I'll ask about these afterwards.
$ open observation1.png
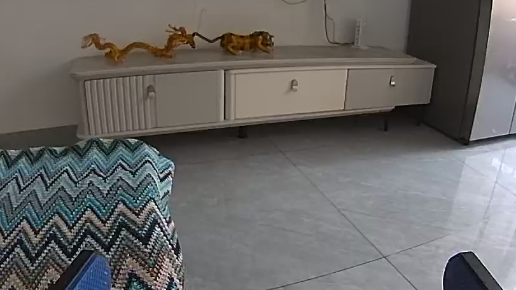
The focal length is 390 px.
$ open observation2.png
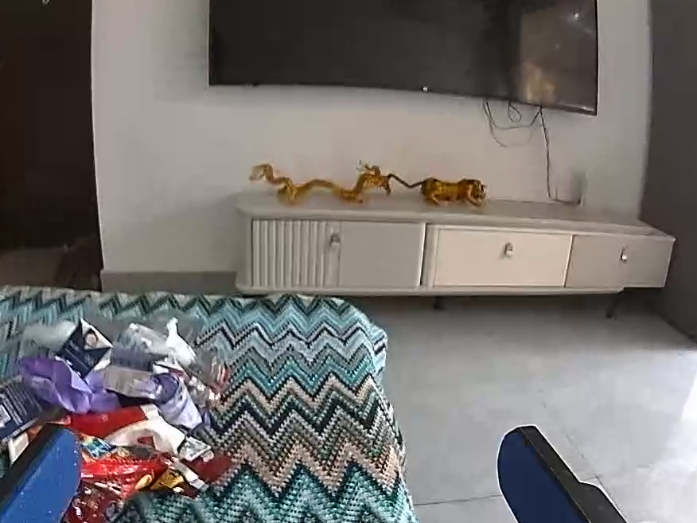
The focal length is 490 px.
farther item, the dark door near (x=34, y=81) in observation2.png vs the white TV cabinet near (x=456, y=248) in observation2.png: the dark door
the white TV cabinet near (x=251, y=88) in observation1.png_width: 0.32 metres
